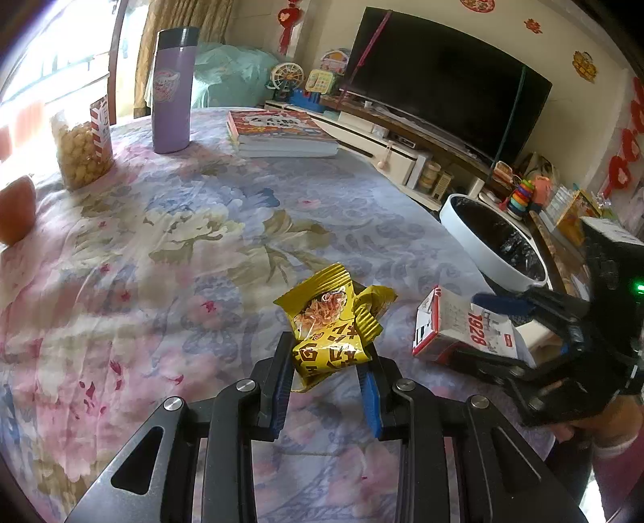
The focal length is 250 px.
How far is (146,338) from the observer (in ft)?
0.382

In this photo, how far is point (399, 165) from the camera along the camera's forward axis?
1.223 m

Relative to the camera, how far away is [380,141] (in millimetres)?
1207

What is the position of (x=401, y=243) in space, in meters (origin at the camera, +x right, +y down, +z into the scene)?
(0.074, -0.032, 0.232)

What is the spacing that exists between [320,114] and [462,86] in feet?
2.886

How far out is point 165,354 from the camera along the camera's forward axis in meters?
0.115

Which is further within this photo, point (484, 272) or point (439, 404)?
point (484, 272)

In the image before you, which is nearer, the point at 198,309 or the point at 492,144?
the point at 198,309

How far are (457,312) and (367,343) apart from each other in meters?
0.096

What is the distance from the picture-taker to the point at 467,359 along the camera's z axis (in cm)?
13.1

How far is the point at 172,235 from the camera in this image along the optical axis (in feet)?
0.554

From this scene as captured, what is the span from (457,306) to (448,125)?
141.7cm

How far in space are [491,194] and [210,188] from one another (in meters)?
1.386

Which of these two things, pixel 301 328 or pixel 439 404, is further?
pixel 301 328

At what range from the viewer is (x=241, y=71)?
1174 mm

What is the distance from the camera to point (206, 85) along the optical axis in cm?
102.6

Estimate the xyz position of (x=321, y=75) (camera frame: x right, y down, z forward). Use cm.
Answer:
(-2.4, -133.1, 124.9)

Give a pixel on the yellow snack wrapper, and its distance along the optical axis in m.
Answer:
(330, 326), 0.100 m
